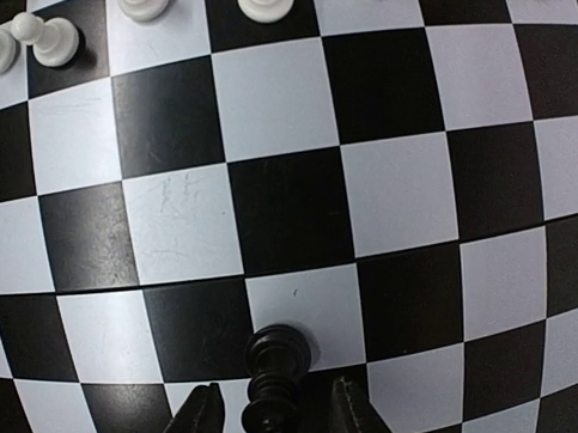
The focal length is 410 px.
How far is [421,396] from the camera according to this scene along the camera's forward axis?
0.387 feet

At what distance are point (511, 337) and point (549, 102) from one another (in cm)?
7.6

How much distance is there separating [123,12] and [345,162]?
8.1 centimetres

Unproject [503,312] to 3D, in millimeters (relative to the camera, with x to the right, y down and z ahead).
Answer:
(68, 31, 115)

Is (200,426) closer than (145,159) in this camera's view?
Yes

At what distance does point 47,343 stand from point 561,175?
17.9cm

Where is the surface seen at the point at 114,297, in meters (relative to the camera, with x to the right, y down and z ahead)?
(-0.053, 0.025, 0.115)

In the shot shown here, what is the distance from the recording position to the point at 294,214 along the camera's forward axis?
11.2cm

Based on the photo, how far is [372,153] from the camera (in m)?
0.111

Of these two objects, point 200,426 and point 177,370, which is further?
point 177,370

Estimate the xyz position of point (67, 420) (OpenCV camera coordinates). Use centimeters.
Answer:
(-7.9, 7.5, 12.1)

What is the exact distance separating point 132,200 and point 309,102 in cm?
5.8

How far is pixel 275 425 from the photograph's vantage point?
0.258 ft

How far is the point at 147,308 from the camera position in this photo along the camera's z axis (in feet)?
0.379

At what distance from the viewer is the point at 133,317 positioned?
116mm

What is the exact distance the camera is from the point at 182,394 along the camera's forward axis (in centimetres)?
11.8

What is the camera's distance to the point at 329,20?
107 millimetres

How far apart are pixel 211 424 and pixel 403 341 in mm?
61

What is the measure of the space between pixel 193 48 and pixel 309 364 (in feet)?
0.317

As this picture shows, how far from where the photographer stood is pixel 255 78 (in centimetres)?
10.8

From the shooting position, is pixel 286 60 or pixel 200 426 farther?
pixel 286 60
